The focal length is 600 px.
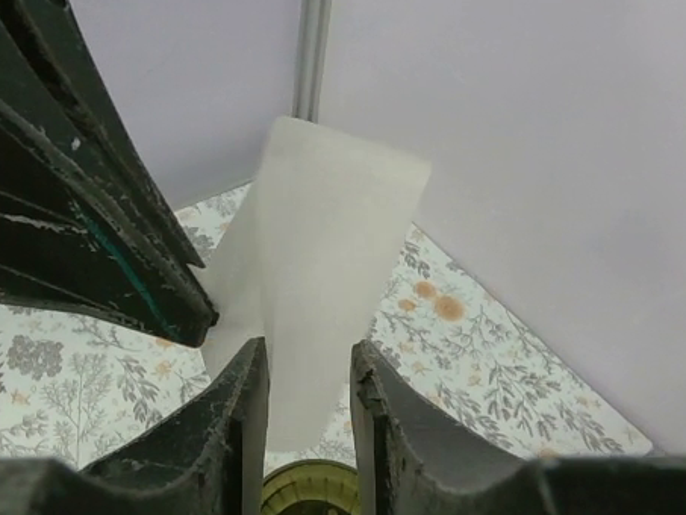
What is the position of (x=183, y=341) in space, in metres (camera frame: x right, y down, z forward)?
(-0.039, 0.021, 0.143)

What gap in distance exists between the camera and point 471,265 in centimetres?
81.7

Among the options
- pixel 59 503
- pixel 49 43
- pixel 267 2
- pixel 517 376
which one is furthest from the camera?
pixel 267 2

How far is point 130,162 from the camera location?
13.0 centimetres

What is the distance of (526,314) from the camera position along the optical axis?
2.535ft

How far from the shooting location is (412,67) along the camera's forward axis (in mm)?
762

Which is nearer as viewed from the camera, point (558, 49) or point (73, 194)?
point (73, 194)

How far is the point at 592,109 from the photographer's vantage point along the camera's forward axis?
597mm

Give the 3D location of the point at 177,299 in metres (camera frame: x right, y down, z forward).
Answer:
(-0.038, 0.010, 0.135)

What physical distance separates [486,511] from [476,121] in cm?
71.2

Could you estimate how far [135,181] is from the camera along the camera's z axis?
130mm

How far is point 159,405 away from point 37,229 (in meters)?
0.544

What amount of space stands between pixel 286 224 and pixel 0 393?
1.968ft

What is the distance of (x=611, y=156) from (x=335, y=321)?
531 mm

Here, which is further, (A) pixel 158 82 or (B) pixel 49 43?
(A) pixel 158 82

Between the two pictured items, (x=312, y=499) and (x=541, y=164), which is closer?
(x=312, y=499)

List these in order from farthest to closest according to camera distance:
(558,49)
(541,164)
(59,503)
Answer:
1. (541,164)
2. (558,49)
3. (59,503)

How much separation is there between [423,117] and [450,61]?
0.090 m

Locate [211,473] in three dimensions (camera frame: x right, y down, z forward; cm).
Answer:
(-1.6, 2.7, 7.2)

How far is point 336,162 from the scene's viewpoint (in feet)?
0.517

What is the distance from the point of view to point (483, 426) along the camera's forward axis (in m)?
0.666

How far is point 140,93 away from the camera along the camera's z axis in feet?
2.468

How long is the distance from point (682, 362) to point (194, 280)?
631 mm
